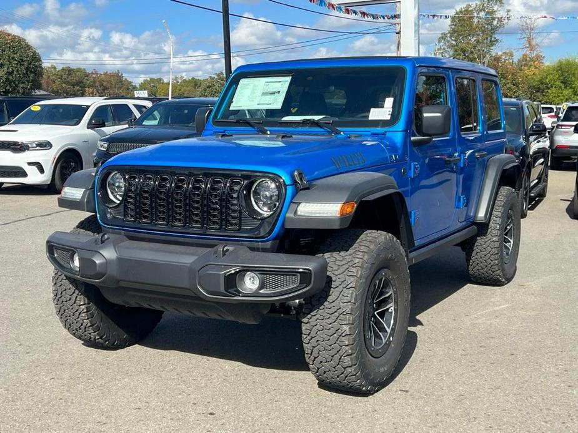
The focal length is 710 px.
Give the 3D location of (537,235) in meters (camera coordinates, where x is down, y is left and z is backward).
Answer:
(0.25, -3.25, -9.30)

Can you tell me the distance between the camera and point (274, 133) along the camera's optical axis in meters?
4.99

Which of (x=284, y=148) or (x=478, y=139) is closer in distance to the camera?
(x=284, y=148)

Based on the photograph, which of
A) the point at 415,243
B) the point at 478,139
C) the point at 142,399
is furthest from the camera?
the point at 478,139

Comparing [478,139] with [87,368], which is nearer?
[87,368]

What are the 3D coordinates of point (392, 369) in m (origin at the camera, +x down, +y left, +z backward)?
(0.89, -0.60, -4.15)

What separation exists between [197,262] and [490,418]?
5.71ft

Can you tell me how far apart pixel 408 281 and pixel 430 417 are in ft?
2.94

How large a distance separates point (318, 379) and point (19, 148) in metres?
10.2

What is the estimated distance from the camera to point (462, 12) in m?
66.3

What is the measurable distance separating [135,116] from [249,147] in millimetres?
11031

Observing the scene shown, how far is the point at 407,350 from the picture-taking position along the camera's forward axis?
480 centimetres

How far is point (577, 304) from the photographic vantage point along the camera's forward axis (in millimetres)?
5914

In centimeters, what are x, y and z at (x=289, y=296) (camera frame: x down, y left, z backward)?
(40, 0, -356)

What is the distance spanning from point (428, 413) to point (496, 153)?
342cm

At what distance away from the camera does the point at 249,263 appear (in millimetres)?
3561

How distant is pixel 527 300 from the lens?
608 cm

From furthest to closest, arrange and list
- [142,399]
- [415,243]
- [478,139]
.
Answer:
[478,139] → [415,243] → [142,399]

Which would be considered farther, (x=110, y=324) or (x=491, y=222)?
(x=491, y=222)

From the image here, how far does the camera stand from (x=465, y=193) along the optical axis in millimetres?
5863

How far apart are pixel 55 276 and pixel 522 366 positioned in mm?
3018

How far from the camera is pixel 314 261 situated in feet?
11.6

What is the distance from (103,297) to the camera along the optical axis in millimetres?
4566
